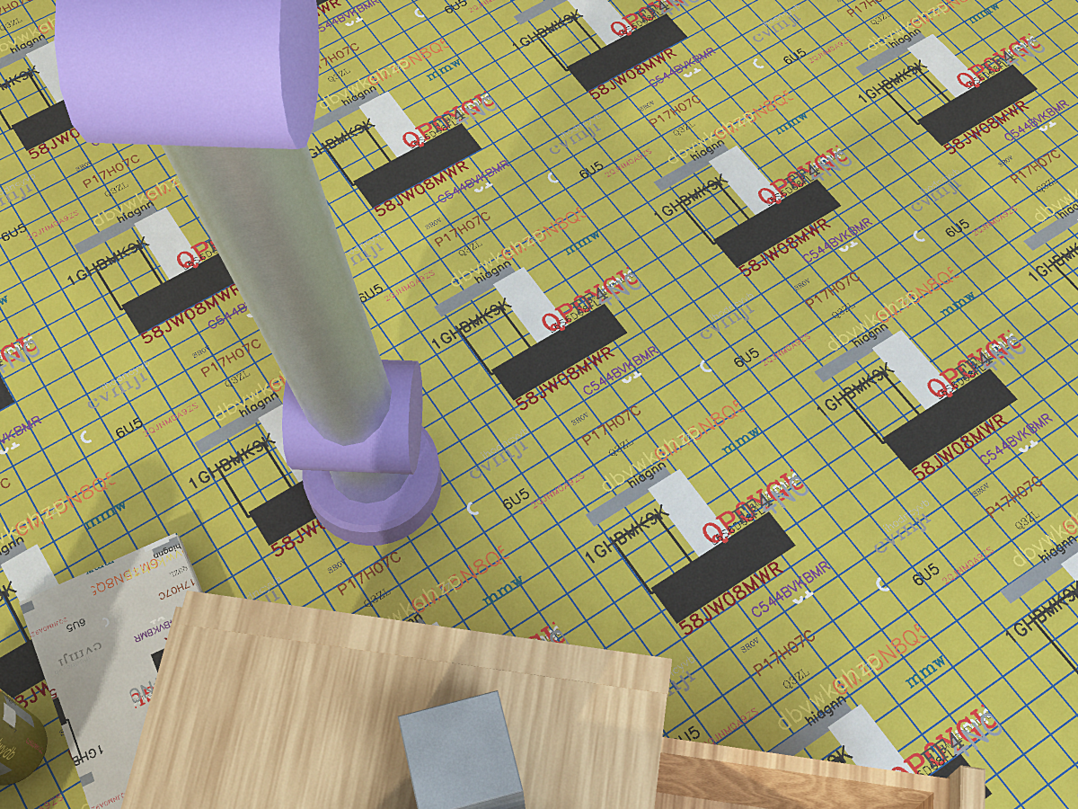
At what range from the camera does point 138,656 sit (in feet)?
3.354

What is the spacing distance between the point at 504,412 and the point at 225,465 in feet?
0.718

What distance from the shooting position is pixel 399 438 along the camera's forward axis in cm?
95.3

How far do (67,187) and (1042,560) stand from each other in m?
0.844

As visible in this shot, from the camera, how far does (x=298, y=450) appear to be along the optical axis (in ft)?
3.154

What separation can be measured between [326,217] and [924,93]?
72.8cm

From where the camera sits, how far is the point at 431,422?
44.15 inches

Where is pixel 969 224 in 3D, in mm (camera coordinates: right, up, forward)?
(357, 149, 1195)

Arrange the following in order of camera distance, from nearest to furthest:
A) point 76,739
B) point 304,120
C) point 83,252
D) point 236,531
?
point 304,120
point 76,739
point 236,531
point 83,252

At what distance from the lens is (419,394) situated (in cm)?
100.8

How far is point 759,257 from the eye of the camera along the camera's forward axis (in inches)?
46.60

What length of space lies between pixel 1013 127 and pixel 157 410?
2.479 ft

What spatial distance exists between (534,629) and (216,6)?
611 mm

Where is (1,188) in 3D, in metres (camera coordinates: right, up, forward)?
(-0.458, 0.184, 1.226)

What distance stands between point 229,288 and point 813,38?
0.559 meters

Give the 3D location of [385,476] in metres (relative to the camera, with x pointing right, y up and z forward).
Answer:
(-0.109, -0.051, 1.025)

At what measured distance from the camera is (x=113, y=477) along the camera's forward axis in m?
1.105

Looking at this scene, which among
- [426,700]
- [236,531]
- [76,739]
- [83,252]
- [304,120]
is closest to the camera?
[304,120]

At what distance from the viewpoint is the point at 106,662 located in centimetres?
102.1

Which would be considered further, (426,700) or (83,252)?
(83,252)

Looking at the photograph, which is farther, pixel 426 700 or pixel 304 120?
pixel 426 700

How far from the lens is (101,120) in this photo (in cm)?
55.3

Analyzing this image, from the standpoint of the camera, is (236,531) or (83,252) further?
(83,252)
